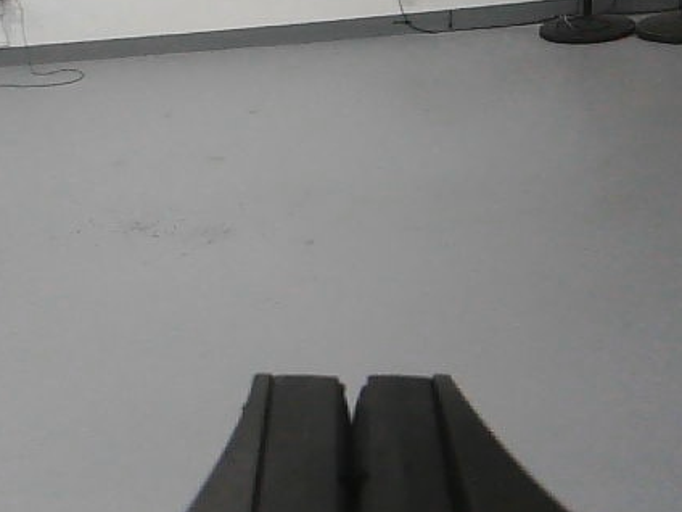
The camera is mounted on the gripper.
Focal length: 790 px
[request] the depth at the point at (15, 356)?
a. 3.5 ft b. 9.6 ft c. 5.8 ft d. 2.1 ft
[reply] c.
[request] How much distance separates the camera from the point at (427, 334)?
a. 50.4 ft b. 5.4 ft c. 11.4 ft d. 24.0 ft
[reply] b.
[request] Say which is more distant from the camera: the point at (84, 290) or the point at (390, 7).
a. the point at (390, 7) b. the point at (84, 290)
[reply] a.
[request] I'd like to know the distance between the point at (427, 334) and the point at (15, 356).
a. 2.9 ft b. 6.0 ft
[reply] a.
[request] I want the one farther from the camera, the point at (647, 289) or the point at (679, 70).
a. the point at (679, 70) b. the point at (647, 289)
[reply] a.
[request] How far does the camera sit from the point at (349, 222)?
a. 4.7 ft b. 7.0 ft
[reply] b.
